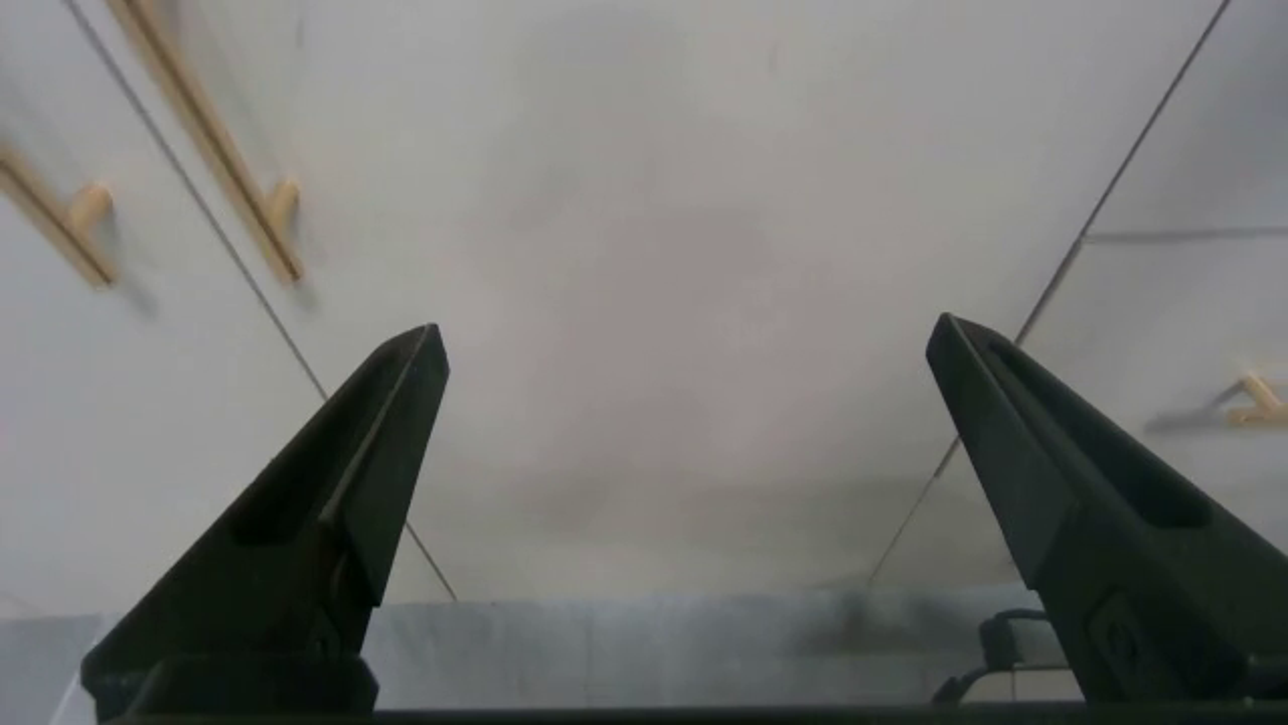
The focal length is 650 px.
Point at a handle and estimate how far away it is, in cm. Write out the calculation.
Position in the image: (65, 224)
Endpoints: (40, 231), (88, 185)
Span in the image = √((88 − 40)² + (231 − 185)²) = 66 px
Real span ≈ 2.6 cm
Depth = focal length × real span / span in the image = 650 × 2.6 / 66 = 25.6 cm
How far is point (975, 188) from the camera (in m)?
0.281
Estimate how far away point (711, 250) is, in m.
0.304
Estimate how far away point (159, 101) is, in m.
0.236
